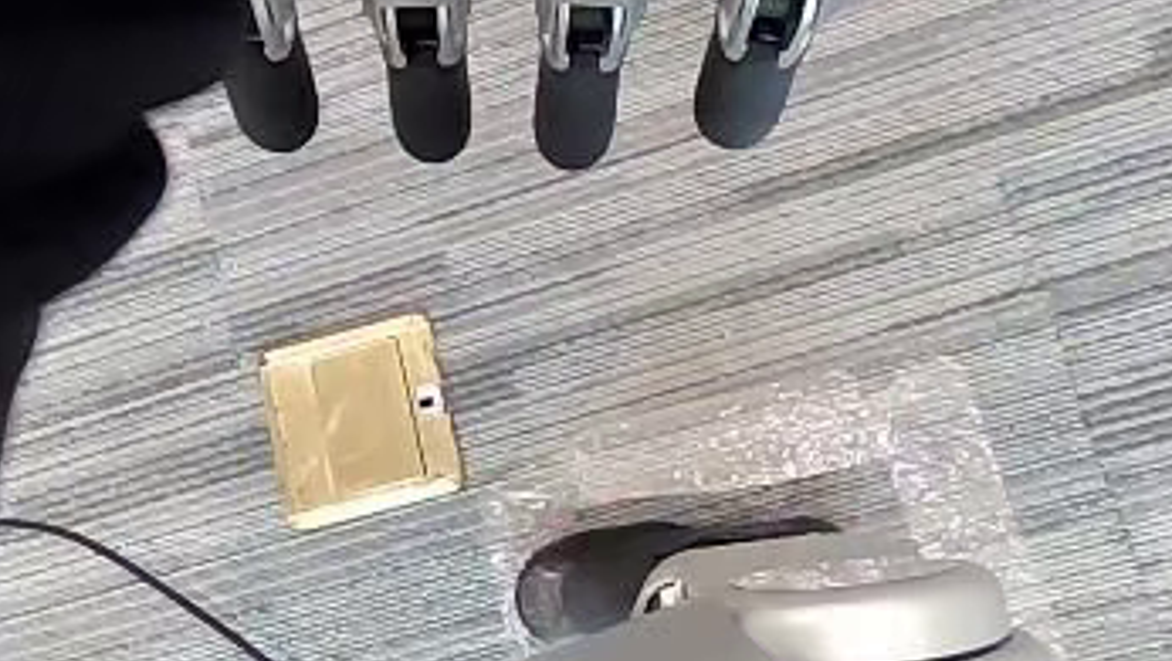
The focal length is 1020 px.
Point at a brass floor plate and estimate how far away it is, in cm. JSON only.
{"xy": [357, 415], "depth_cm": 62.5}
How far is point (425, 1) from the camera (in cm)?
14.5
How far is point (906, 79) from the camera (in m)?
0.611
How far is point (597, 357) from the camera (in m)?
0.615
